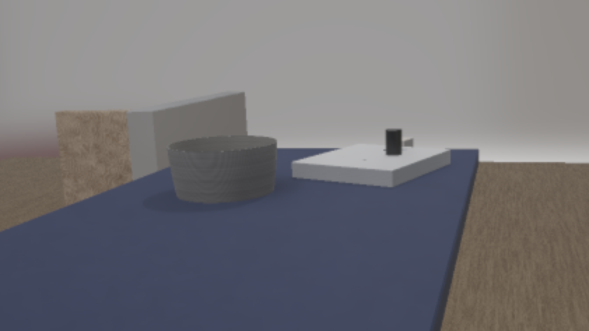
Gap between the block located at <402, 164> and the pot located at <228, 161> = 2.3 inches
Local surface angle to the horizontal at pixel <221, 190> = 82 degrees
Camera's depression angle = 10 degrees
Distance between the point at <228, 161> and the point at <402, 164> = 11.0 inches
